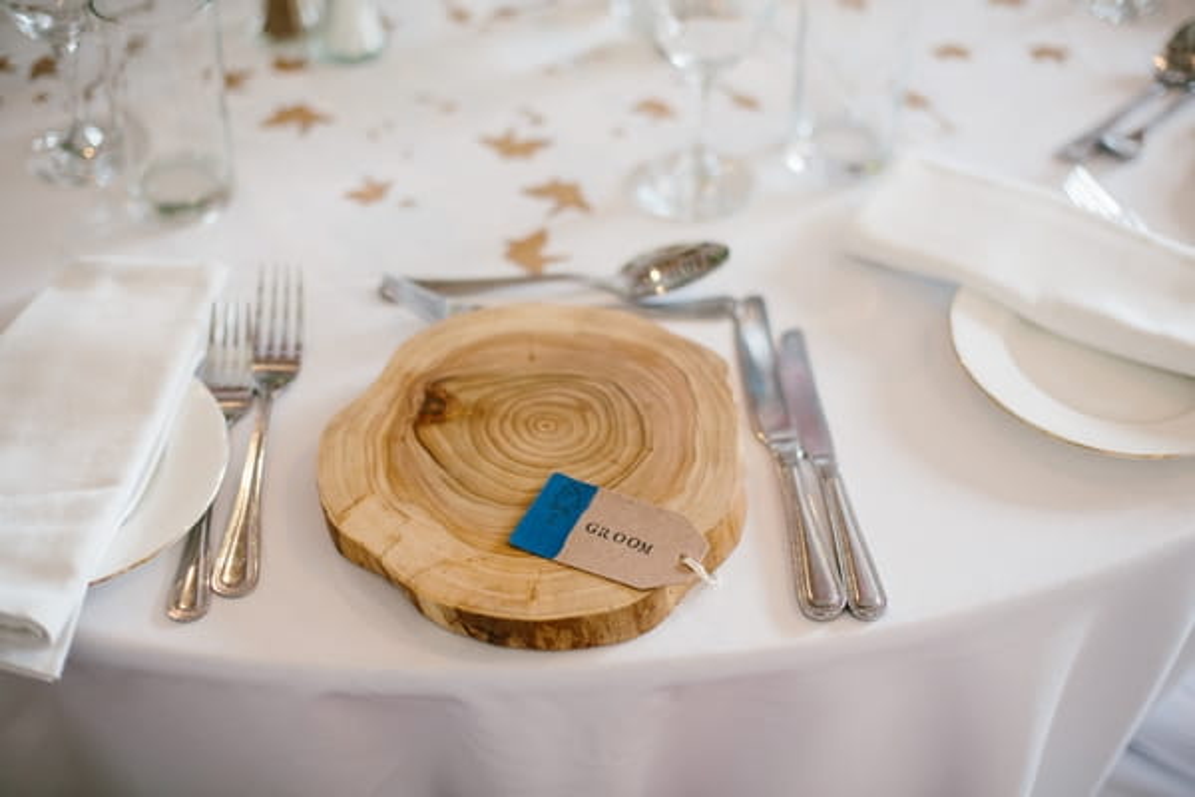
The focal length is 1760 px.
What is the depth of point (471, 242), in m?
1.16
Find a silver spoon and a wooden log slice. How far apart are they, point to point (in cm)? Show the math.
Silver spoon: at (622, 285), depth ≈ 110.8 cm
Wooden log slice: at (506, 445), depth ≈ 95.9 cm
Difference across the image ≈ 11.6 cm
Depth difference = 110.8 − 95.9 = 14.9 cm
Straight-line distance = √(difference across the image² + depth difference²) = √(11.6² + 14.9²) = 18.9 cm
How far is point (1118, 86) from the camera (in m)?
1.31
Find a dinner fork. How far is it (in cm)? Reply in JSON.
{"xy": [267, 381], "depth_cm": 103.2}
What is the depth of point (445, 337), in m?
1.02
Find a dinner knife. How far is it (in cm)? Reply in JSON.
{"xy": [785, 463], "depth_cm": 98.2}
